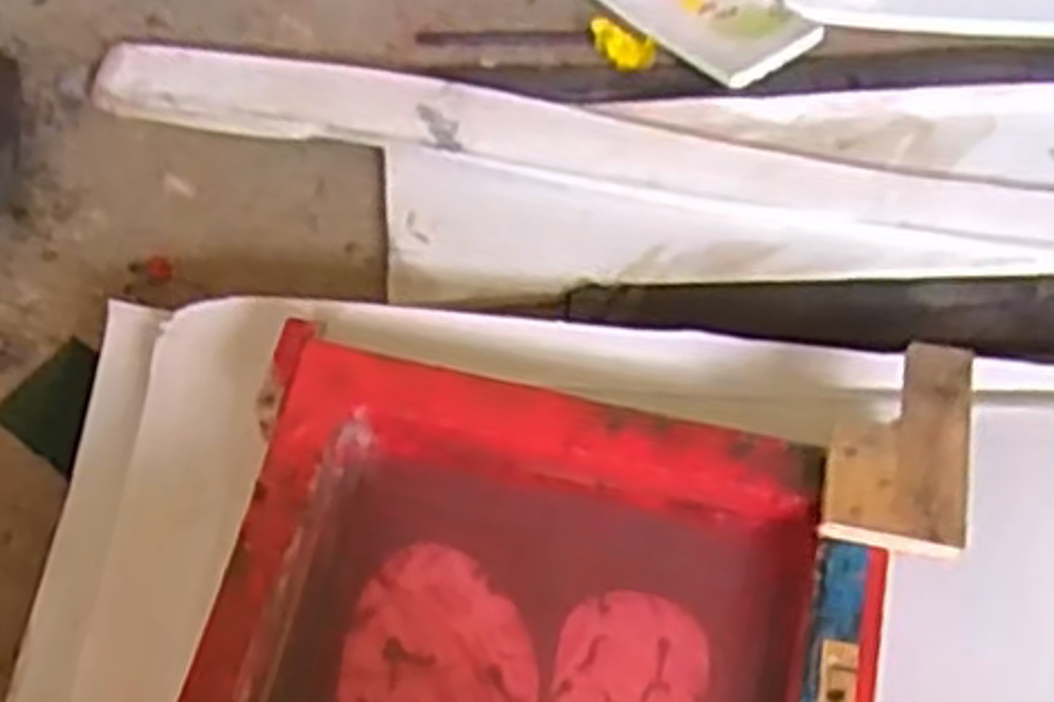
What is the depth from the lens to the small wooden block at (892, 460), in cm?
63.8
